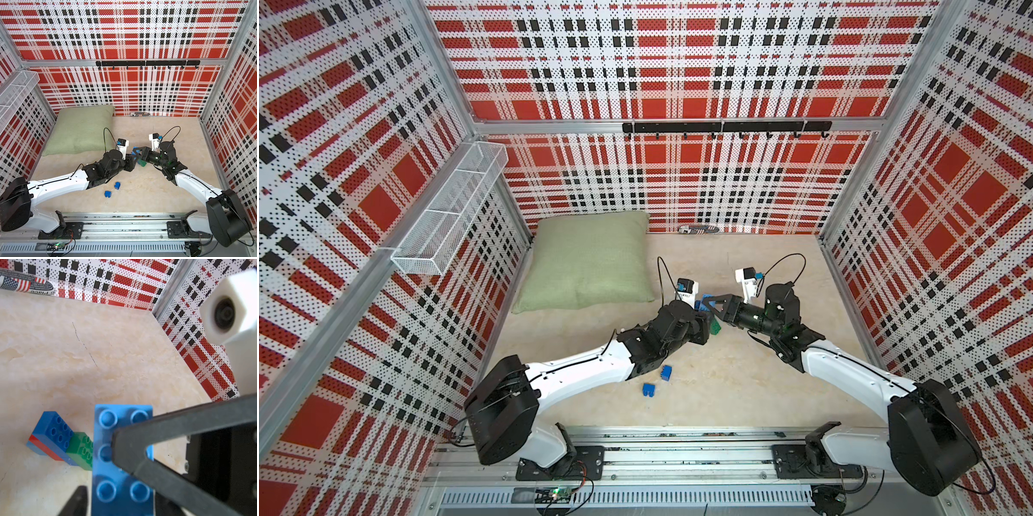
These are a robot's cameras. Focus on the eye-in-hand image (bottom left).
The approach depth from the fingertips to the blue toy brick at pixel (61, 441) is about 0.110 metres.
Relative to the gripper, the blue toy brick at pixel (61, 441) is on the left.
